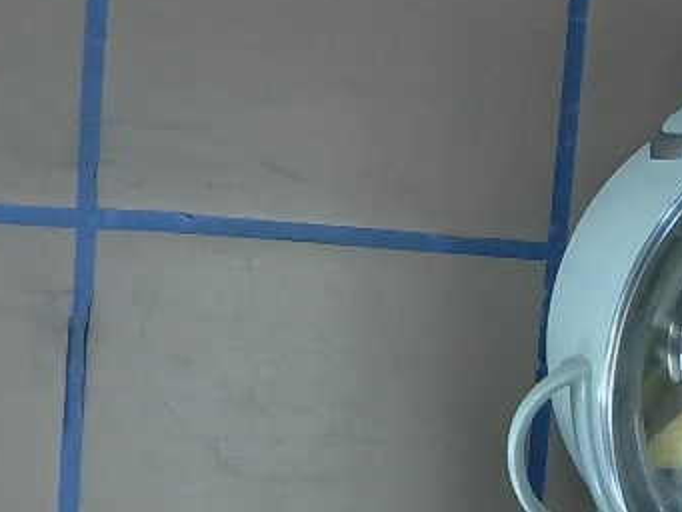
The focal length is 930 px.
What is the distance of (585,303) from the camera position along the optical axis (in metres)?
0.384

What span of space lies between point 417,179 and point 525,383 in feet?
0.396

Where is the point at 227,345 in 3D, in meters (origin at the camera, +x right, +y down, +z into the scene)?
(-0.057, 0.045, 0.487)

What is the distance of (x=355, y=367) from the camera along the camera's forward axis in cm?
48.4

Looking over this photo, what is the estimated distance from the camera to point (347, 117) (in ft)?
1.542

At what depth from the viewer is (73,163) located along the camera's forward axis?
0.482 meters

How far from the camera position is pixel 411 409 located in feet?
1.589

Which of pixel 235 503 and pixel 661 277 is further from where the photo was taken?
pixel 235 503

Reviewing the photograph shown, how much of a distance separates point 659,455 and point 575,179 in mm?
144

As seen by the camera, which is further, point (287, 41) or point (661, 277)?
point (287, 41)

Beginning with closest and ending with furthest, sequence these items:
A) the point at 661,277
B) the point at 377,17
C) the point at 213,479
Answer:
the point at 661,277 < the point at 377,17 < the point at 213,479

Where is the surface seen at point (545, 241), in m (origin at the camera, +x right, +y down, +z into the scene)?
(0.105, -0.008, 0.470)

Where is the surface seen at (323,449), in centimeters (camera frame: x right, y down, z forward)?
(-0.9, 10.0, 48.9)

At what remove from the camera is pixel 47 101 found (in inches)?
18.85

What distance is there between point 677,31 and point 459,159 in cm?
13.1

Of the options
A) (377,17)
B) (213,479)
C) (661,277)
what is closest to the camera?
(661,277)

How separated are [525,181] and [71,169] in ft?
0.750

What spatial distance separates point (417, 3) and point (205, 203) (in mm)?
147

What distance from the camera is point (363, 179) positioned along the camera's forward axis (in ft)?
1.551

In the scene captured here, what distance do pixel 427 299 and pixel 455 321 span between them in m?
0.019

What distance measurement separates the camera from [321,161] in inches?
18.63

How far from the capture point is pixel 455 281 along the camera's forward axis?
1.560 feet

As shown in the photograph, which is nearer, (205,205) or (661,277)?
(661,277)
